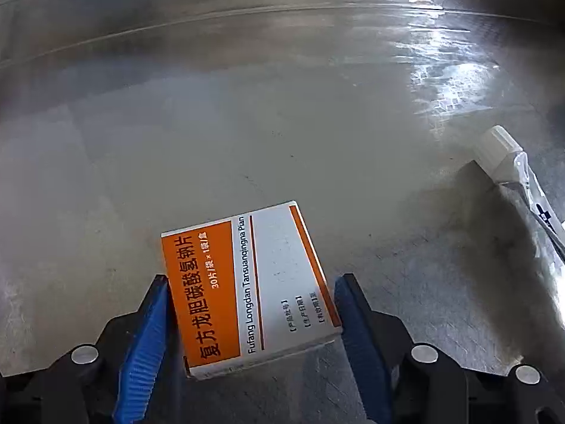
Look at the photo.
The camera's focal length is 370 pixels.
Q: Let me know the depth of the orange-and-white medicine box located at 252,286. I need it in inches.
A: 4.3
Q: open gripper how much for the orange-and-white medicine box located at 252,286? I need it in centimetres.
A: 4.6
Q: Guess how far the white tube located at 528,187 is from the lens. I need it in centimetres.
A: 14.9
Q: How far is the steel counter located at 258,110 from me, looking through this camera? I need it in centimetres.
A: 18.1
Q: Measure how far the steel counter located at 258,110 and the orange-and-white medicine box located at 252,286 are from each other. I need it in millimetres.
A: 100
